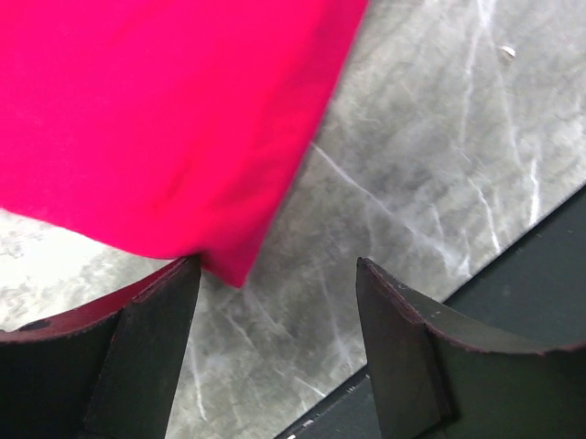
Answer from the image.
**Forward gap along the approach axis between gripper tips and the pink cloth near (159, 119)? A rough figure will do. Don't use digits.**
Four centimetres

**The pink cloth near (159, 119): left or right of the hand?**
Left

